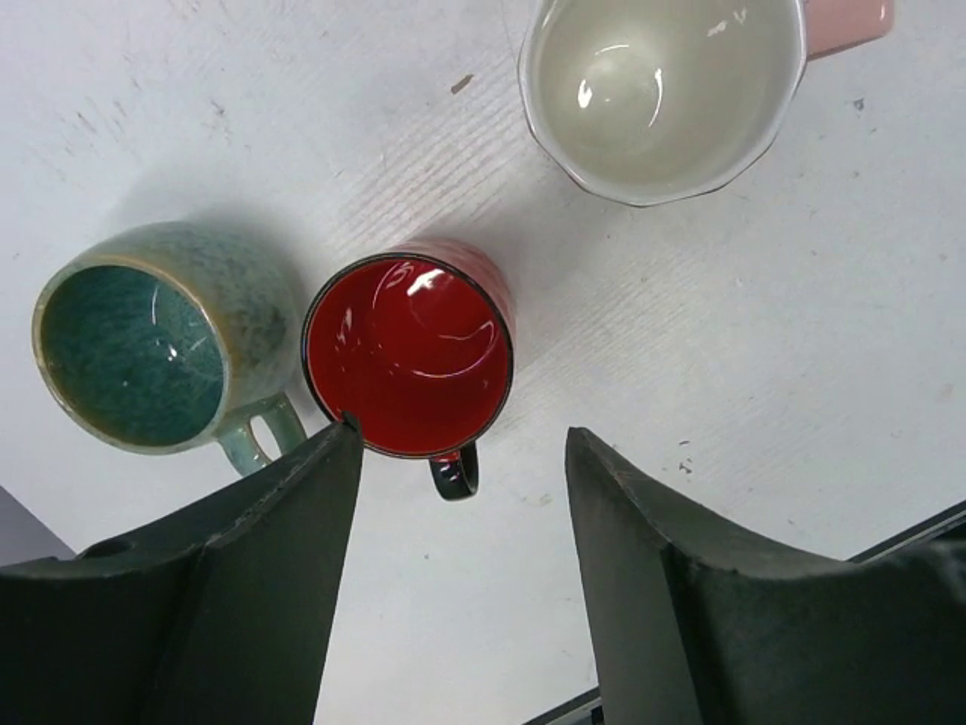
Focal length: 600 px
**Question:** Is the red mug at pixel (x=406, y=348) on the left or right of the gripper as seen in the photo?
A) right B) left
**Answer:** B)

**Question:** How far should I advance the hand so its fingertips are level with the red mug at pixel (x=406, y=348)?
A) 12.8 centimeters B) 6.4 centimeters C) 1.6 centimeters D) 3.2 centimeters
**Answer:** A)

